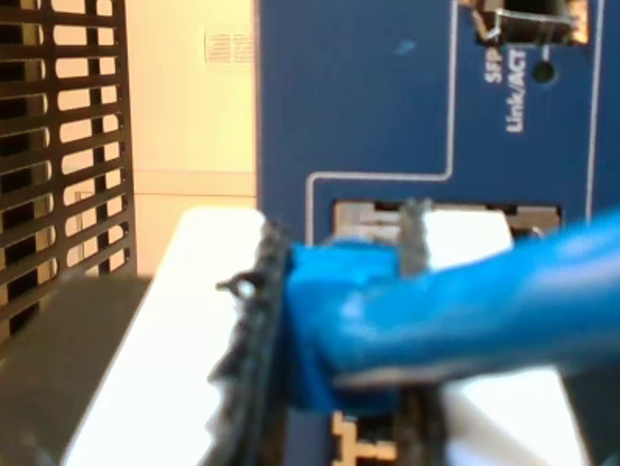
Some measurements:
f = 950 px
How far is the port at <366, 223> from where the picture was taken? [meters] about 0.108m
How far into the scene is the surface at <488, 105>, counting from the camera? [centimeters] about 10.3cm
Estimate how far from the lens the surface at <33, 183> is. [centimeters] about 39.8cm
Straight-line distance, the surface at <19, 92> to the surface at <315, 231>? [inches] about 12.0in
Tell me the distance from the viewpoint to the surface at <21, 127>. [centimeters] about 38.6cm
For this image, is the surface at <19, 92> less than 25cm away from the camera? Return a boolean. false
